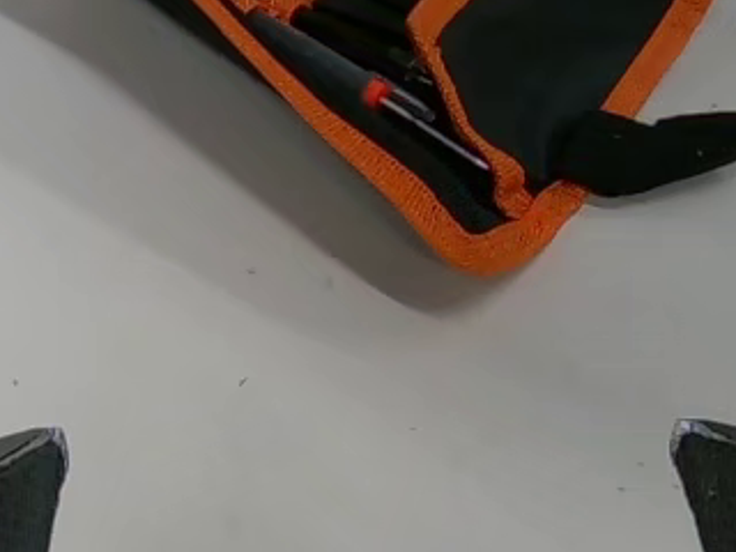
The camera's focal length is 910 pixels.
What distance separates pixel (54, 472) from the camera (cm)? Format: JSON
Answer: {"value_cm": 9.5}
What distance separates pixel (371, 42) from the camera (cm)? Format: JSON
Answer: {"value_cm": 24.5}
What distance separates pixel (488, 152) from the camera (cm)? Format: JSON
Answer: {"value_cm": 21.9}
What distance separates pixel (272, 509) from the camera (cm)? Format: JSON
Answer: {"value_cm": 16.0}
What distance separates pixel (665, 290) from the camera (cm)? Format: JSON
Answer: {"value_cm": 21.2}
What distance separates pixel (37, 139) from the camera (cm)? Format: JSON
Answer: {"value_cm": 21.5}
